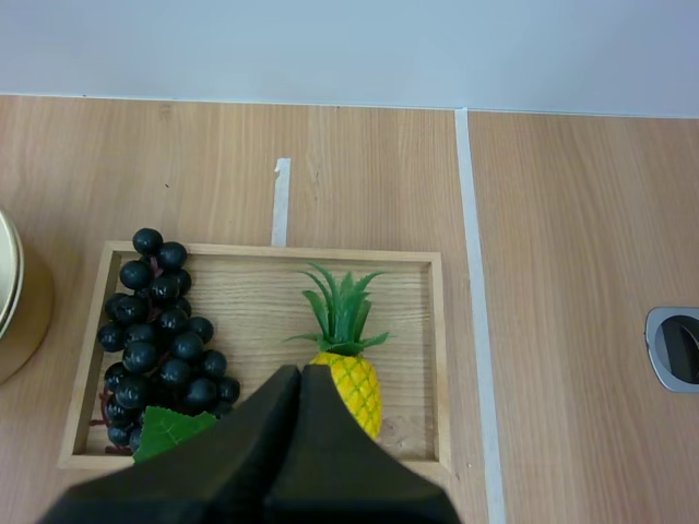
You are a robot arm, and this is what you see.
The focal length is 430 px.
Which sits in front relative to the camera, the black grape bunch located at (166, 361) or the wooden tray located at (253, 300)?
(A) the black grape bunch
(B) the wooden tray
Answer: (A)
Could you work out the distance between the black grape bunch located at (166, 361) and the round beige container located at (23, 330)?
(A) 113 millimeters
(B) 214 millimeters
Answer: (A)
